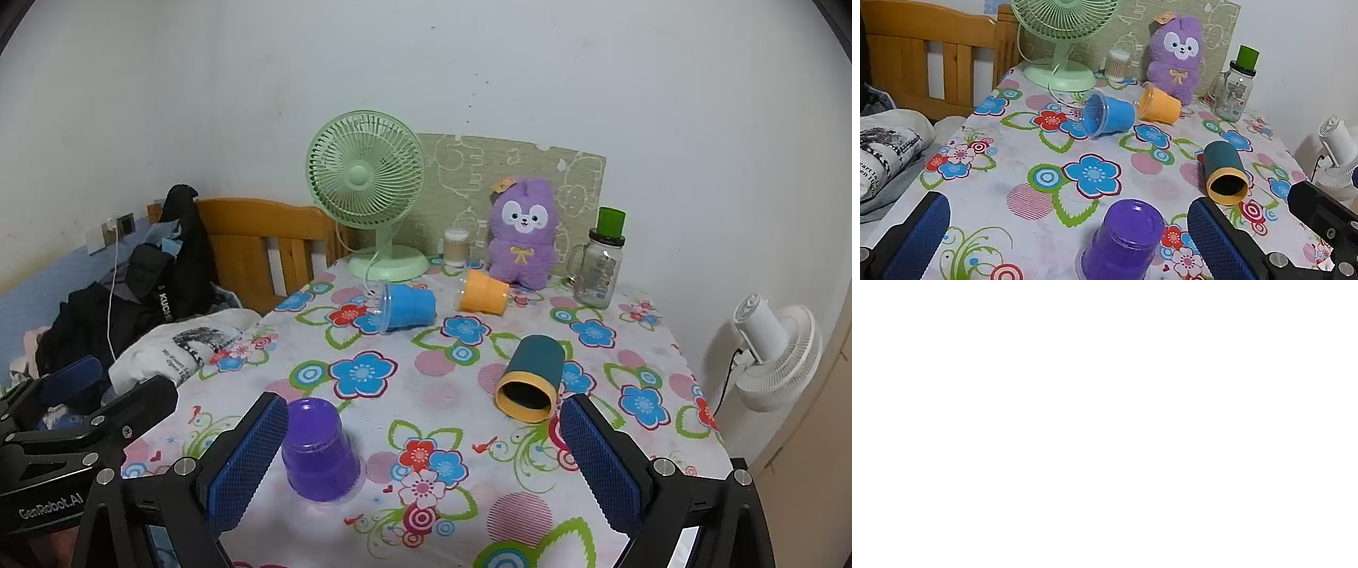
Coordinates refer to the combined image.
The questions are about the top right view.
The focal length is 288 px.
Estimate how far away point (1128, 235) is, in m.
0.211
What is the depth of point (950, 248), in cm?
25.0
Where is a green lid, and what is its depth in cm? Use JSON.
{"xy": [1247, 57], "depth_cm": 57.4}
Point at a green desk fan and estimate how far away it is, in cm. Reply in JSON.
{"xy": [1064, 9], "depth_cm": 51.4}
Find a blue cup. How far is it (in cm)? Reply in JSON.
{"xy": [1107, 114], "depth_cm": 45.0}
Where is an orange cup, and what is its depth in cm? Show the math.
Position in the image: (1158, 104)
Endpoints: (1154, 122), (1166, 92)
Size in the image = √((1166 − 1154)² + (122 − 92)²) = 32 px
True size ≈ 6.4 cm
Depth = focal length × true size ÷ size in the image = 288 × 6.4 ÷ 32 = 57.6 cm
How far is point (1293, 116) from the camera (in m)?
0.747
